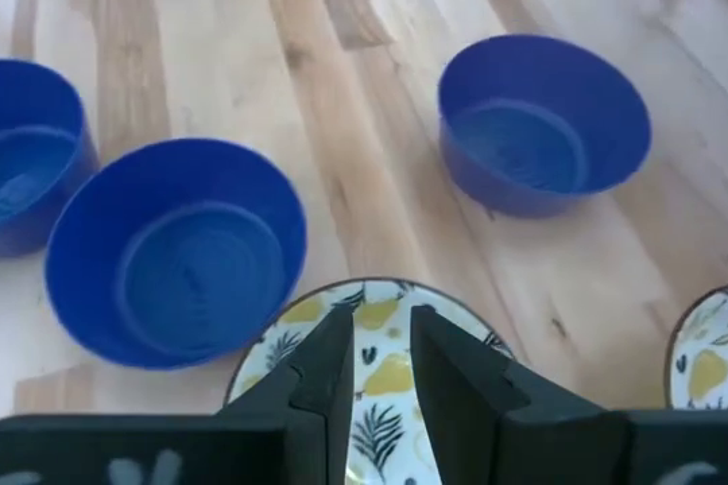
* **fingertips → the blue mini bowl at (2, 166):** 27.6 cm.
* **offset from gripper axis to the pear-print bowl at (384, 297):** 0.8 cm to the right, 3.0 cm down.
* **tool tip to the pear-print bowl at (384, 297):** 7.6 cm.
